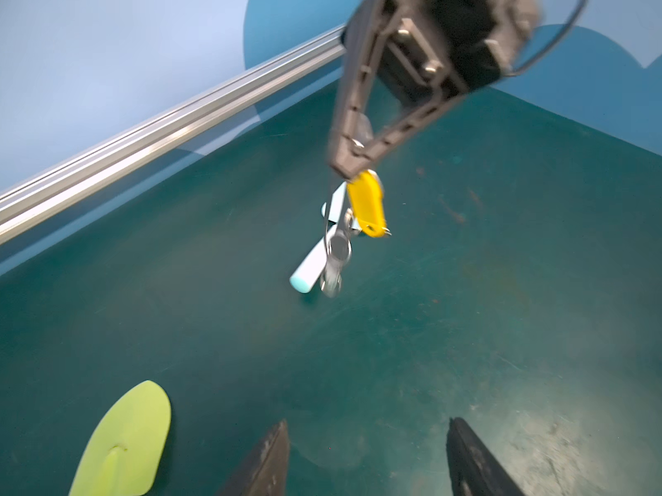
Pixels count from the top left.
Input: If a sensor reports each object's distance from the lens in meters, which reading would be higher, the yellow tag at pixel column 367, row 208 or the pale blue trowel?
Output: the pale blue trowel
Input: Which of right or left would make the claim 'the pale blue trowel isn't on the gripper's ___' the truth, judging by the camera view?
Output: right
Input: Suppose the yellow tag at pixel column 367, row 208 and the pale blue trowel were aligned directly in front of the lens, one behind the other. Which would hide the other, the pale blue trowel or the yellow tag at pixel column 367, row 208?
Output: the yellow tag
